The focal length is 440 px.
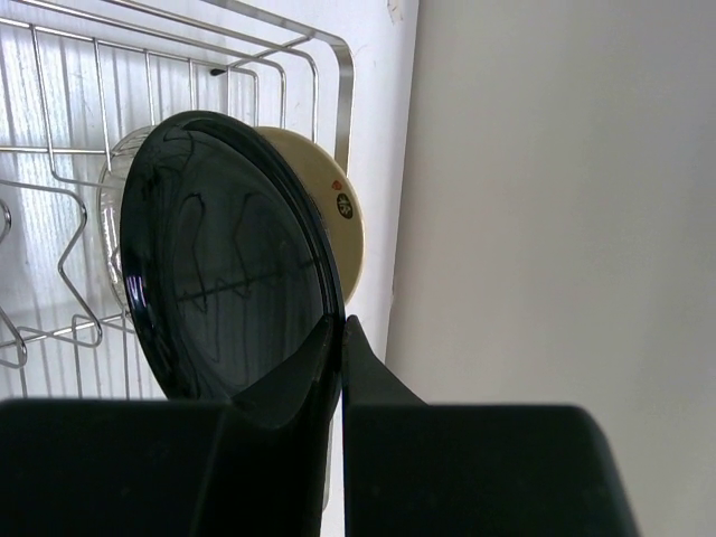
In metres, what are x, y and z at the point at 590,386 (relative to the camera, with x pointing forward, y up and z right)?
(0.501, -0.128, 0.267)

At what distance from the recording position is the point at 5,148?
0.245 meters

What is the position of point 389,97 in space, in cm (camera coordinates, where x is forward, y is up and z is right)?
(52.4, 21.3, 3.8)

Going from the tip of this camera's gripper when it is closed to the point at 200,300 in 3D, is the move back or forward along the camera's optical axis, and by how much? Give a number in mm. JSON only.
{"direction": "forward", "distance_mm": 42}

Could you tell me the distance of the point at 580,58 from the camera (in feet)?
1.441

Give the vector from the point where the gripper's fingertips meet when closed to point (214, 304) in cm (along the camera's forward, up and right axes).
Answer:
(3.8, 0.4, -5.5)

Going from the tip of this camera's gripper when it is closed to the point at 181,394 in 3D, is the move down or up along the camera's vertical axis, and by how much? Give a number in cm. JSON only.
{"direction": "down", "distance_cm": 3.7}

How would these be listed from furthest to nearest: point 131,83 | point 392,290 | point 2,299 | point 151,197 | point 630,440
1. point 392,290
2. point 630,440
3. point 131,83
4. point 2,299
5. point 151,197

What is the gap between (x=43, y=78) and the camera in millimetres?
254

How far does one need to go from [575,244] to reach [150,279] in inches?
17.22

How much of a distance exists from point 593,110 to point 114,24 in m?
0.428

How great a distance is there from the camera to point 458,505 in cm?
2.9

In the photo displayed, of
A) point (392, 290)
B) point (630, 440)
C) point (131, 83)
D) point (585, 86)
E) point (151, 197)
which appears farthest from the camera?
point (392, 290)

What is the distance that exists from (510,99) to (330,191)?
0.306 m

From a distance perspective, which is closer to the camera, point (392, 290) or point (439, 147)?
point (439, 147)

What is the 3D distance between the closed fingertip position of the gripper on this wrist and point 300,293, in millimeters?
23

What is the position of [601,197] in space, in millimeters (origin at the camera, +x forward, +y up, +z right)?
(454, 81, 254)

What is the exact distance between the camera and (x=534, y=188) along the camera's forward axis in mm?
493

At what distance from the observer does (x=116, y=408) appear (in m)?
0.033

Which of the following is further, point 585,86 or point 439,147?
point 439,147

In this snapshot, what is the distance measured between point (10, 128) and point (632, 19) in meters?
0.508

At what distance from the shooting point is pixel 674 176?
1.353 feet

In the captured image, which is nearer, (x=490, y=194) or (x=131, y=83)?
(x=131, y=83)

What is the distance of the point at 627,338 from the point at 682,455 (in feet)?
0.441

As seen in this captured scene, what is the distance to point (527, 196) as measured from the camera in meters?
0.500

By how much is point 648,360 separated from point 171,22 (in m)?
0.536

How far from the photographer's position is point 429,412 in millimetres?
33
